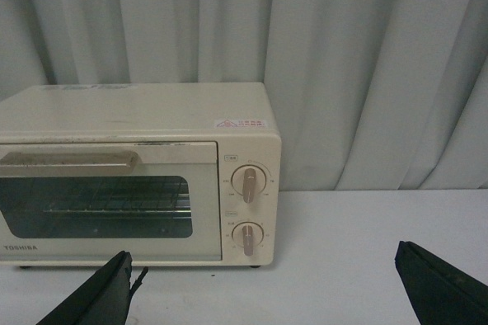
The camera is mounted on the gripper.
Q: Which side would I find the handle seen at [18, 163] on relative to my fingers, left or right?
A: left
Q: I'd like the distance from the camera to the handle seen at [18, 163].
A: approx. 30.9 centimeters
